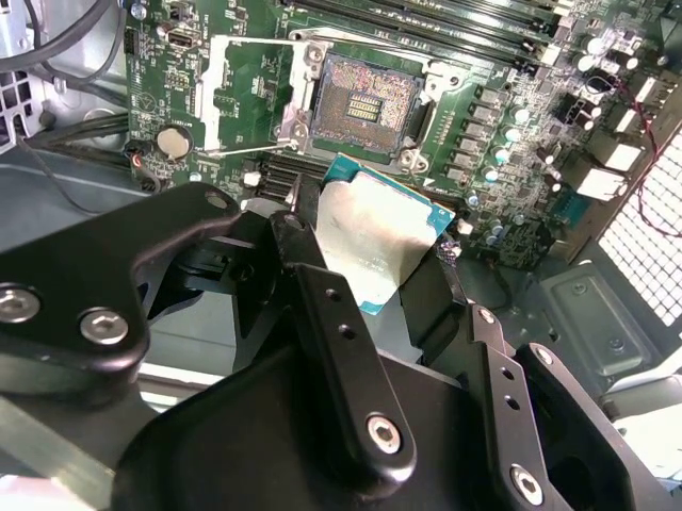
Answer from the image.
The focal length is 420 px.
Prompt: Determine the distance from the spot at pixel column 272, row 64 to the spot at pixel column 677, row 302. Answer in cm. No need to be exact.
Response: About 25 centimetres.

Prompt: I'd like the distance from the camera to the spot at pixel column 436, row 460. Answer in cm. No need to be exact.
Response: 7 centimetres or so.

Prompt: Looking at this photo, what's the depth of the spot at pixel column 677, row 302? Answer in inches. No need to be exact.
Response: The spot at pixel column 677, row 302 sits about 8 inches away.

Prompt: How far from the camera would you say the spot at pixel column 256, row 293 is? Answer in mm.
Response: Roughly 107 millimetres.

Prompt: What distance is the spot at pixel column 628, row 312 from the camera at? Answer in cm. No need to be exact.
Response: Looks like 23 centimetres.

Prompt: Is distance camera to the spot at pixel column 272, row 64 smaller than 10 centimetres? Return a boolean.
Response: False

